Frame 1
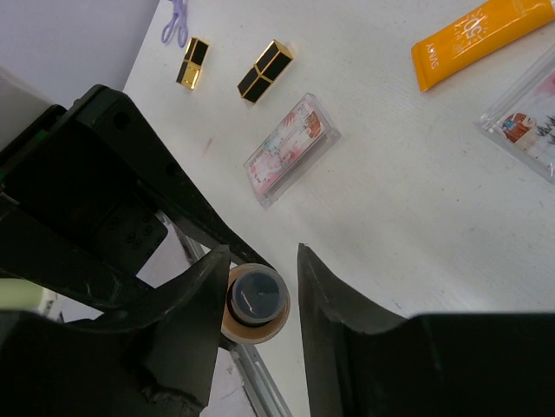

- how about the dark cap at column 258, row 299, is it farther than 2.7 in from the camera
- Yep.
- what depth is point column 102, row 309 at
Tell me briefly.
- About 6.0 in from the camera.
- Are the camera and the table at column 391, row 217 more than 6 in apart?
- Yep.
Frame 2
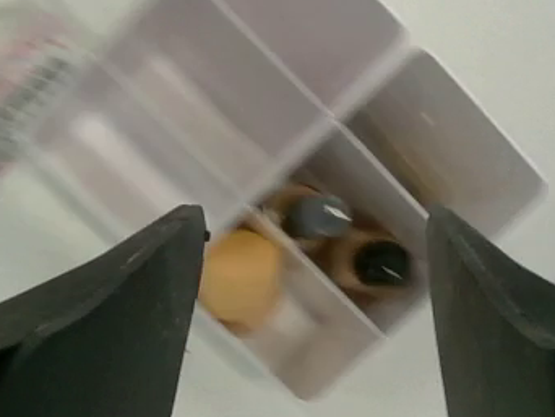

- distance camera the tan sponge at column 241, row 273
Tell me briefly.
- Estimated at 12.1 in.
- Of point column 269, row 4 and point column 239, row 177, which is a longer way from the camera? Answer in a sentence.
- Point column 239, row 177 is further.
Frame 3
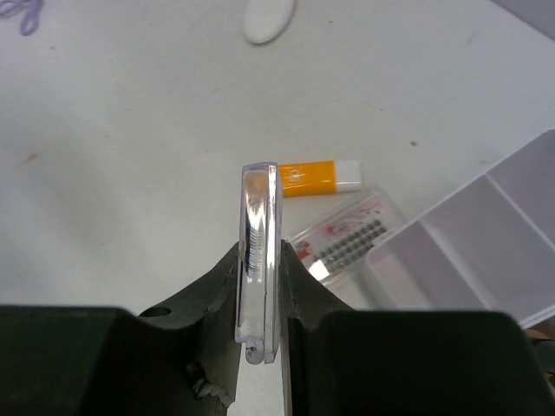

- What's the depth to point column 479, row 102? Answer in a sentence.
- I'd estimate 15.2 in.
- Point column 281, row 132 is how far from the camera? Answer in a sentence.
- The camera is 15.9 in from point column 281, row 132.
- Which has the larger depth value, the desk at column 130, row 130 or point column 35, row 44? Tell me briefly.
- Point column 35, row 44, by depth.
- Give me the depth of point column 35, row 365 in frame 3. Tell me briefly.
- Roughly 1.2 in.
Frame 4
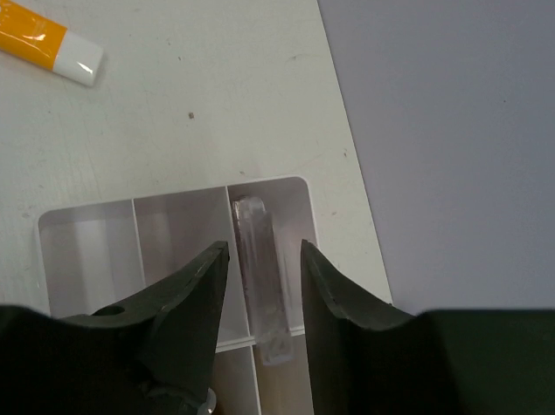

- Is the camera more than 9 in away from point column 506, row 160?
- Yep.
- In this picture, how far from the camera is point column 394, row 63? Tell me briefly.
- Maybe 15.2 in.
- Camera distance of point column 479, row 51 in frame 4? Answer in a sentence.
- I'd say 12.5 in.
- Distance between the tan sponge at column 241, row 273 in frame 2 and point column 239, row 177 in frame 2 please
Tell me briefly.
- ~3.3 in
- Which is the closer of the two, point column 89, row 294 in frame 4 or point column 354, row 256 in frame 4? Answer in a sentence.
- Point column 89, row 294 in frame 4 is in front.
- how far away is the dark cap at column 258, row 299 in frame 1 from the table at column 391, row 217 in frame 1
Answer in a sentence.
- The distance is about 6.9 in.
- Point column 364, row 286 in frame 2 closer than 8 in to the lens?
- Nope.
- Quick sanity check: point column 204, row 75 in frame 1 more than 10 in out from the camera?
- Yep.
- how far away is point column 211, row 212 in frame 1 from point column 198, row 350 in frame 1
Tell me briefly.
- Straight line: 3.6 in.
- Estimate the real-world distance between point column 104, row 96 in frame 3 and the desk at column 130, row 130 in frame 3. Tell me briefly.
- Roughly 3.0 in.
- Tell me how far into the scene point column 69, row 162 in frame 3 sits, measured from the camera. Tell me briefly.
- About 16.8 in.
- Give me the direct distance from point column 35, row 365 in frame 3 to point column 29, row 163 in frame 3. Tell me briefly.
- Just about 20.1 in.
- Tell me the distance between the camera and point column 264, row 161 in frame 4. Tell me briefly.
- Somewhere near 14.5 in.
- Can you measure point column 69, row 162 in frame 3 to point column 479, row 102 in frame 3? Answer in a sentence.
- That's roughly 19.8 in.
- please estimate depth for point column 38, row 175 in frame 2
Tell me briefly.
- 14.3 in or so.
